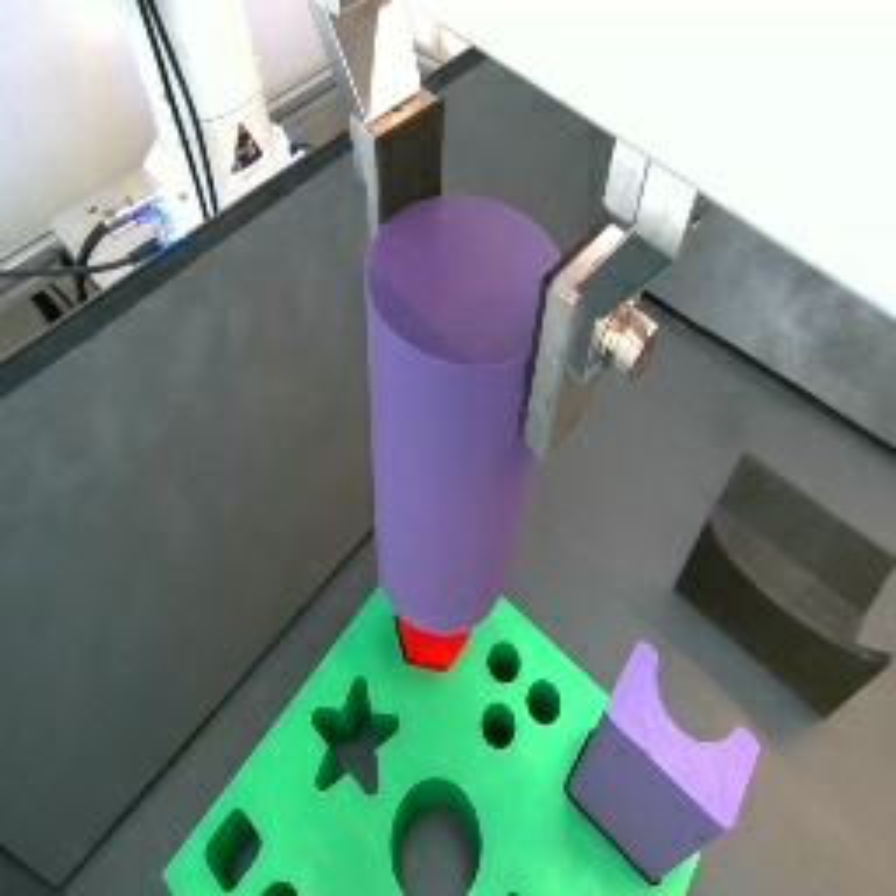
<question>Test: the slim matte purple cylinder at (453, 281) width greater than 8 cm? True or false?</question>
<answer>False</answer>
<question>depth of the slim matte purple cylinder at (453, 281)
A rough figure will do.</question>
<answer>Roughly 14 cm</answer>
